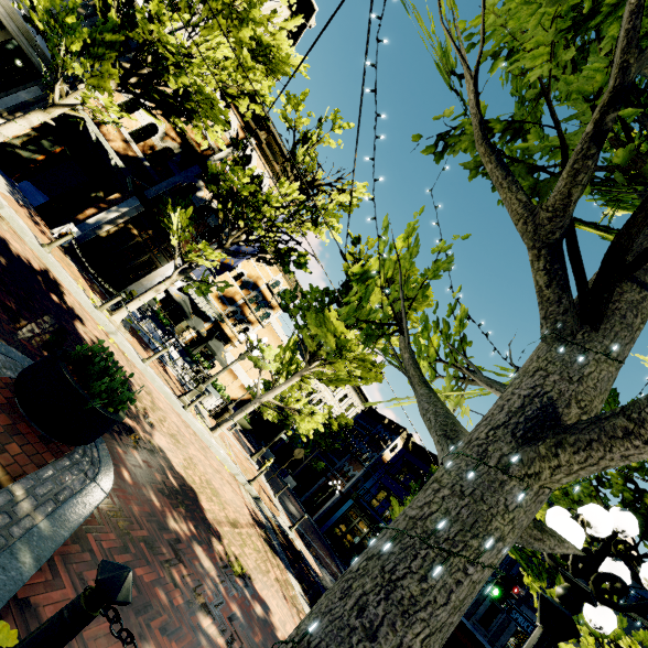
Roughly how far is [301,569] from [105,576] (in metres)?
11.8

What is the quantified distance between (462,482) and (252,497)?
13057 millimetres

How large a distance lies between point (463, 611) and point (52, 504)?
337 cm

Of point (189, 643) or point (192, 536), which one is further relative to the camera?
point (192, 536)

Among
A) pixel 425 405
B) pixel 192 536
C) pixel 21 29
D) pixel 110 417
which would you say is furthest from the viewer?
pixel 21 29

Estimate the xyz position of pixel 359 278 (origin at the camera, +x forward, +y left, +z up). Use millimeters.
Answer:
(3257, -335, 420)

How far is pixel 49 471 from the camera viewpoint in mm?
3227

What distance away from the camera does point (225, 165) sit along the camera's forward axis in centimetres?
1275

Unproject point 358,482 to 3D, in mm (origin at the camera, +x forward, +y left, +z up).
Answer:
(33000, -3322, -14985)

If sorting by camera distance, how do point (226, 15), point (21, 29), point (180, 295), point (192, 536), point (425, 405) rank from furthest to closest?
point (180, 295) > point (21, 29) > point (226, 15) > point (192, 536) > point (425, 405)

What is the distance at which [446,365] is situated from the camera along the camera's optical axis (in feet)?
9.92

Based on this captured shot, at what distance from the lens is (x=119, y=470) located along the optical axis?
15.9 feet

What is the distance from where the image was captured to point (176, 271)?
12.1 metres

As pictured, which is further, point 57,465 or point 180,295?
point 180,295

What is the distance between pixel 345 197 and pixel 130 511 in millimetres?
12113

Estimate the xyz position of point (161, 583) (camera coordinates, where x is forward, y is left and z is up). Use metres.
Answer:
(3.82, 1.75, -2.81)

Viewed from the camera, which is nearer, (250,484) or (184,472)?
(184,472)

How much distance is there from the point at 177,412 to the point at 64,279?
490 centimetres

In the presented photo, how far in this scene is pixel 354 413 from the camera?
44185 mm

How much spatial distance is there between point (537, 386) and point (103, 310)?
11.7 metres

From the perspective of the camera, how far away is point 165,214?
1274 cm

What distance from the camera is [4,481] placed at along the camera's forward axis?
8.97ft

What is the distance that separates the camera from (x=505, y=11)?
2100 mm
